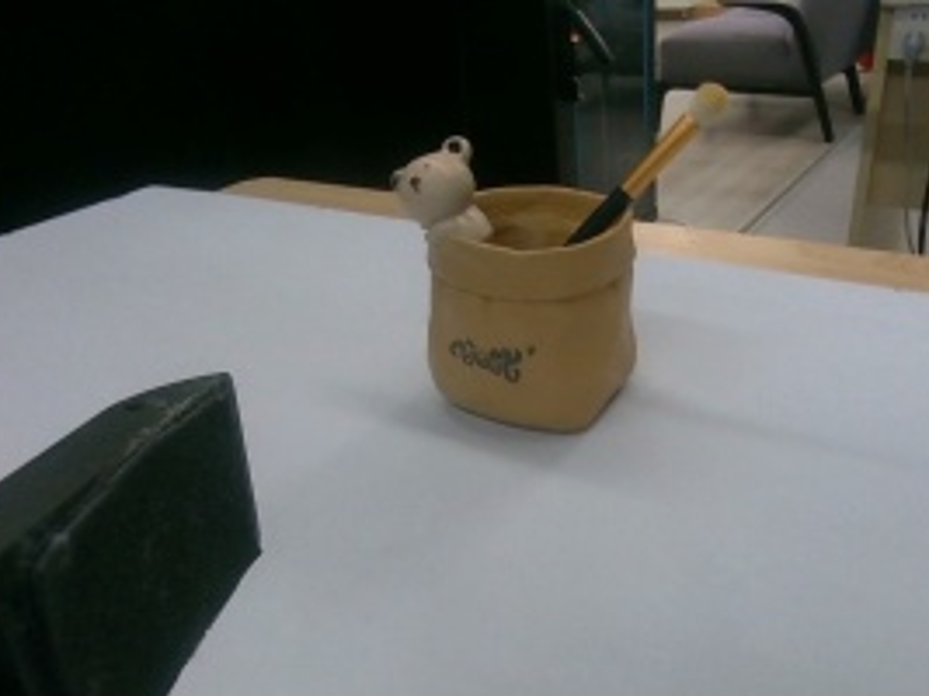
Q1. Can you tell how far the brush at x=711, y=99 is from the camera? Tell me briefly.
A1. The estimated depth of the brush at x=711, y=99 from the camera is 26.0 cm.

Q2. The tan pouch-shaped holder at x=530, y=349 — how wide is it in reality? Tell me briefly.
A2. The true width of the tan pouch-shaped holder at x=530, y=349 is 7.4 cm.

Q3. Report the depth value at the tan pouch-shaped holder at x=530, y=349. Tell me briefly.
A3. The camera is separated from the tan pouch-shaped holder at x=530, y=349 by 27.6 cm.

